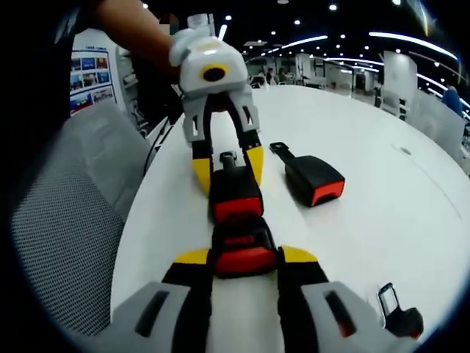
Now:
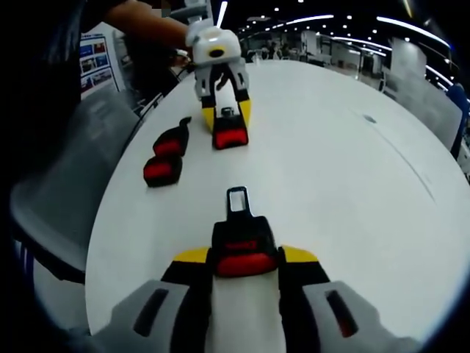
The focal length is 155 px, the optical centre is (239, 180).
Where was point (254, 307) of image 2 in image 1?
moved
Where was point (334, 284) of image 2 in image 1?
on the gripper
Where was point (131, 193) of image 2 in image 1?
hidden
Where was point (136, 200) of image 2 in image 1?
hidden
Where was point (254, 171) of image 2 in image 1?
[361, 236]
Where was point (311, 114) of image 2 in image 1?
[365, 151]
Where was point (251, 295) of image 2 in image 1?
moved
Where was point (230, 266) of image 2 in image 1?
moved
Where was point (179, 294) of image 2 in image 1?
on the gripper
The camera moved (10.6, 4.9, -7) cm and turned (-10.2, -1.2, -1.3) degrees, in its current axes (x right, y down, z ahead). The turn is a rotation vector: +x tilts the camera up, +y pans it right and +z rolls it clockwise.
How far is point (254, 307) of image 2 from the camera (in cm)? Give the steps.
In image 1: it moved, so can't triangulate
Estimated depth: about 9.2 cm
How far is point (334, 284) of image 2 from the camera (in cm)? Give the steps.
In image 1: it moves with the camera, so can't triangulate
Estimated depth: about 5.1 cm
